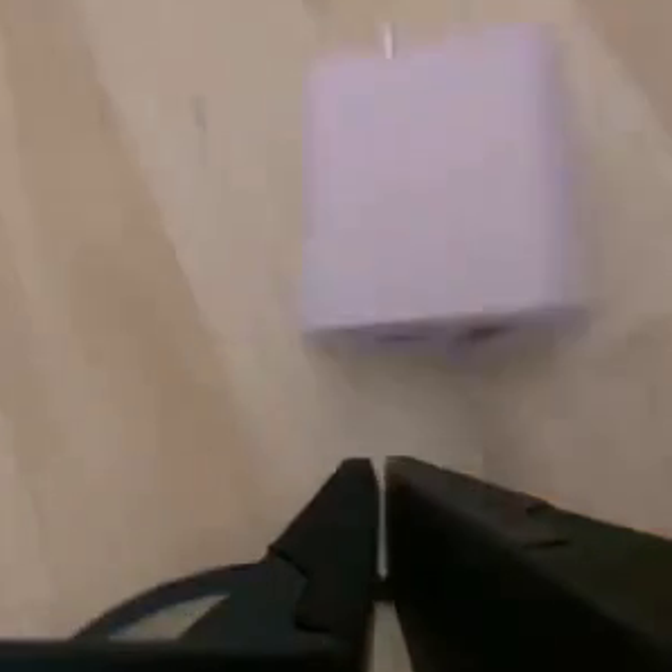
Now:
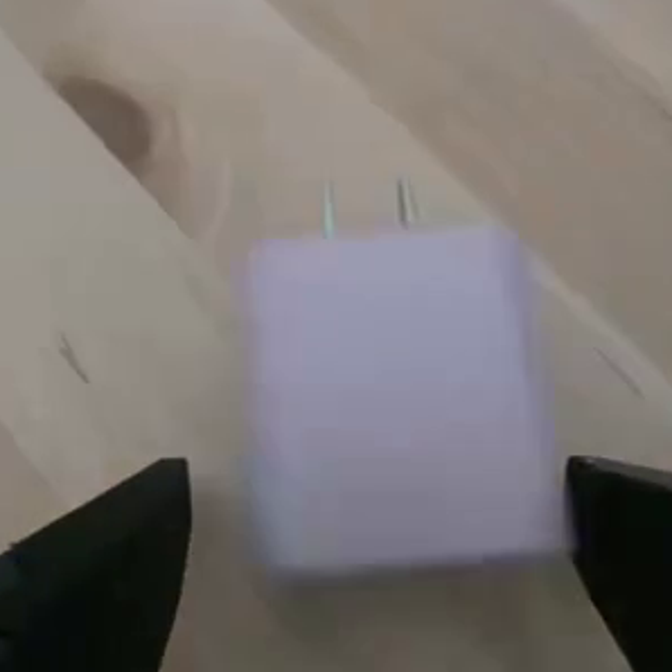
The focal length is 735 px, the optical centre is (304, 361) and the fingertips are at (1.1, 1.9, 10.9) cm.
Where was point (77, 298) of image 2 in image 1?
[219, 74]
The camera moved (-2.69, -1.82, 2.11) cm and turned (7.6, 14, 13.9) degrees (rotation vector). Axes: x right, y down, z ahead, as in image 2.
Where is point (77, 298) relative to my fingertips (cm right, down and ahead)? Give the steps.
Same point in image 1: (219, 74)
Lens distortion: small
With the camera's turn undone = (219, 74) rotated by (-7.6, -14, -13.9) degrees = (-22, 216)
Disparity in x = -22 - 77 = -99 px
Pixels from centre = -22 - 304 = -326 px
Depth = (focal length · move right - pixels from centre · move ahead) / disparity = (735 · (-2.69) - (-326) · 2.11) / (-99) = (-1977.15 - (-687.86)) / (-99) = -1289.29 / (-99) = 13.0 cm
Right of the camera = (x - centre x) · depth / focal length = (77 - 304) · 13.0 / 735 = -4.0 cm
Down from the camera = (y - centre y) · depth / focal length = (298 - 361) · 13.0 / 735 = -1.1 cm
From the fingertips = (right, down, depth) - fingertips = (-4.0, -1.1, 13.0) - (1.1, 1.9, 10.9) = (-5.1, -3.0, 2.1) cm
If I closed now, would that point be between the fingertips? no
